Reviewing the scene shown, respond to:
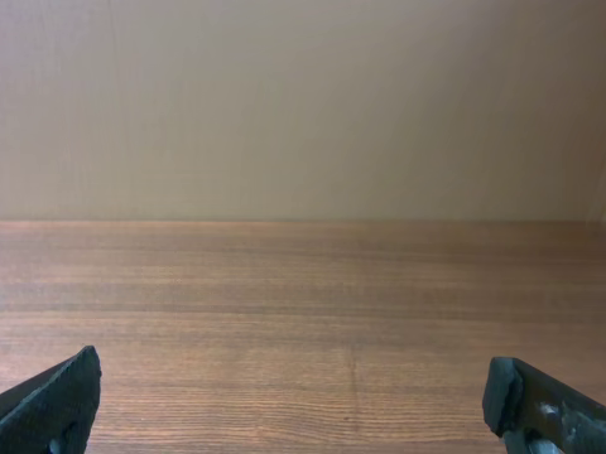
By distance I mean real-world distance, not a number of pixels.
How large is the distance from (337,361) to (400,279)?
0.16 m

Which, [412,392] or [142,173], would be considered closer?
[412,392]

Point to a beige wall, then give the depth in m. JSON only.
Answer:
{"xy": [277, 102], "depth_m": 0.561}

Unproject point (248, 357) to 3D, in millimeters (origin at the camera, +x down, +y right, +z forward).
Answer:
(116, -48, 362)

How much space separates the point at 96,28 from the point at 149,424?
477 millimetres

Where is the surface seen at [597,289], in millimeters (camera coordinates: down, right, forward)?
(73, 342, 474)

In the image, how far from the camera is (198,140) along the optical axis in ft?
1.91

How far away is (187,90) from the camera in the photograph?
55.1 cm

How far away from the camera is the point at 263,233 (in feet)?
1.94

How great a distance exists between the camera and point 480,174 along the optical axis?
0.61 m

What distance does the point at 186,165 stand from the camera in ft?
1.96

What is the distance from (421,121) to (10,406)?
1.912 ft

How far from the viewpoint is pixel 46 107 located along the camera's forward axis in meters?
0.56

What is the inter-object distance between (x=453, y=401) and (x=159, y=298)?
0.999ft

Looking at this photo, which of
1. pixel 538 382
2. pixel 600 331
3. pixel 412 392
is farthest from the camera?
pixel 600 331

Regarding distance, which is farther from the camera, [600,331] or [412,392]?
[600,331]

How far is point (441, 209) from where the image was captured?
0.64 m

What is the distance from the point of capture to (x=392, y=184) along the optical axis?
61.8 cm
